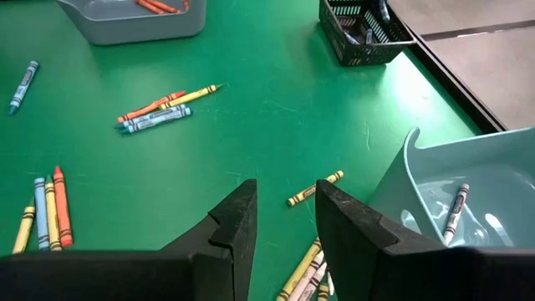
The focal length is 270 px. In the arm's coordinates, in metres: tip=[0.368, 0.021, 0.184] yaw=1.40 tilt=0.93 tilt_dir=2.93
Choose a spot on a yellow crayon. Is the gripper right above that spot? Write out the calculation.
Yellow crayon: pixel (302, 196)
Spot straight below the gripper: (267, 271)
Error right in the image ≈ 0.039 m
Error up in the image ≈ 0.079 m
Image right, in the arm's axes = (cos(yaw), sin(yaw)) = (cos(1.40), sin(1.40)) = (0.170, 0.985)
Image up, in the arm's axes = (-sin(yaw), cos(yaw)) = (-0.985, 0.170)
Move = error right × image right + error up × image up = 0.039 × (0.170, 0.985) + 0.079 × (-0.985, 0.170) = (-0.071, 0.052) m
Target = tip + move = (0.368, 0.021) + (-0.071, 0.052) = (0.297, 0.073) m
Distance to move = √((-0.071)² + 0.052²) = 0.088 m
Lined up (within 0.02 m)? 0.088 ≥ 0.02, so no
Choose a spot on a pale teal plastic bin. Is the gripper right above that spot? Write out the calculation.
Pale teal plastic bin: pixel (487, 161)
Spot straight below the gripper: (267, 271)
Error right in the image ≈ 0.283 m
Error up in the image ≈ 0.129 m
Image right, in the arm's axes = (cos(yaw), sin(yaw)) = (cos(1.40), sin(1.40)) = (0.170, 0.985)
Image up, in the arm's axes = (-sin(yaw), cos(yaw)) = (-0.985, 0.170)
Move = error right × image right + error up × image up = 0.283 × (0.170, 0.985) + 0.129 × (-0.985, 0.170) = (-0.079, 0.301) m
Target = tip + move = (0.368, 0.021) + (-0.079, 0.301) = (0.289, 0.322) m
Distance to move = √((-0.079)² + 0.301²) = 0.311 m
Lined up (within 0.02 m)? 0.311 ≥ 0.02, so no
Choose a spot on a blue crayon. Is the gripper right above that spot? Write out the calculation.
Blue crayon: pixel (39, 181)
Spot straight below the gripper: (267, 271)
Error right in the image ≈ -0.241 m
Error up in the image ≈ 0.082 m
Image right, in the arm's axes = (cos(yaw), sin(yaw)) = (cos(1.40), sin(1.40)) = (0.170, 0.985)
Image up, in the arm's axes = (-sin(yaw), cos(yaw)) = (-0.985, 0.170)
Move = error right × image right + error up × image up = -0.241 × (0.170, 0.985) + 0.082 × (-0.985, 0.170) = (-0.122, -0.223) m
Target = tip + move = (0.368, 0.021) + (-0.122, -0.223) = (0.246, -0.202) m
Distance to move = √((-0.122)² + (-0.223)²) = 0.254 m
Lined up (within 0.02 m)? 0.254 ≥ 0.02, so no
